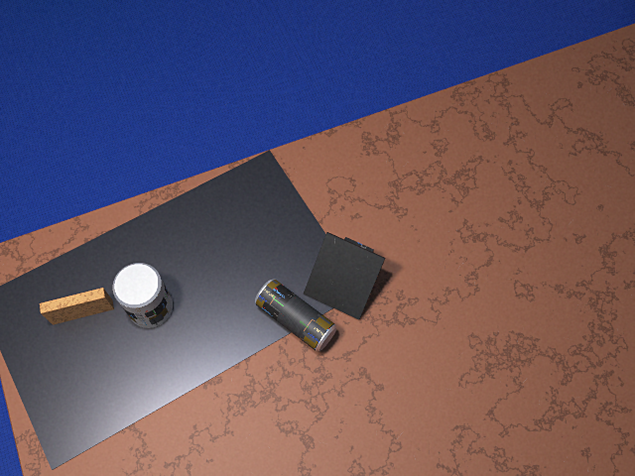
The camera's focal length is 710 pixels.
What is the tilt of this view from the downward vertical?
25 degrees.
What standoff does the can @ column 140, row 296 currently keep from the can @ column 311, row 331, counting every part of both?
13.8 centimeters.
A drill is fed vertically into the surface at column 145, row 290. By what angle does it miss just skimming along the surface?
90 degrees.
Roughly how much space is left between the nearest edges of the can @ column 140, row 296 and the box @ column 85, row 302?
2.4 centimeters.
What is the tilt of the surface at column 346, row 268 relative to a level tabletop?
41 degrees.
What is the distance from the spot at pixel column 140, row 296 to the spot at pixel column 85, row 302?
11.3 centimeters.
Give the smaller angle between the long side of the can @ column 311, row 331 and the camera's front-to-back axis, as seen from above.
53 degrees.
